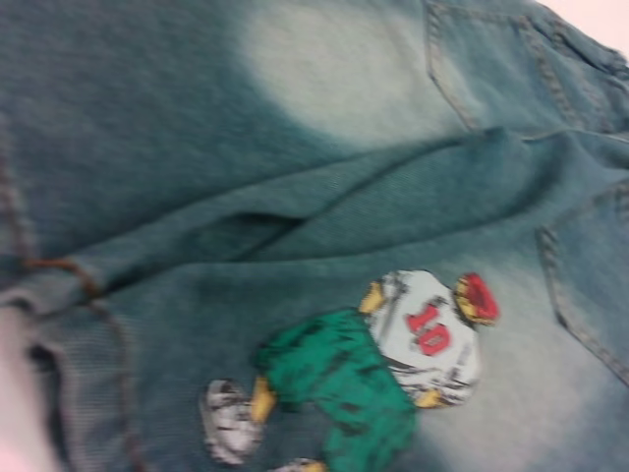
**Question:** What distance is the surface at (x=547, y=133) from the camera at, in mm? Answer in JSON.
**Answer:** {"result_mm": 363}

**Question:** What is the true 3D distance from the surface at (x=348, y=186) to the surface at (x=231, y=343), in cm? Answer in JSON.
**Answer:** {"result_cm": 8.4}

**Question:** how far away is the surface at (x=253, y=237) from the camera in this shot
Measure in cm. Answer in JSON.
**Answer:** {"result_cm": 21.3}

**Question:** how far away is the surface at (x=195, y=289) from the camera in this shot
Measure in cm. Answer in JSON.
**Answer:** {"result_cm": 19.6}

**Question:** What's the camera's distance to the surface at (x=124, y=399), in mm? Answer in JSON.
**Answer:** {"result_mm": 172}

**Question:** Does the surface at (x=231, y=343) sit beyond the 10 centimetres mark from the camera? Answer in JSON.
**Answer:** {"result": true}

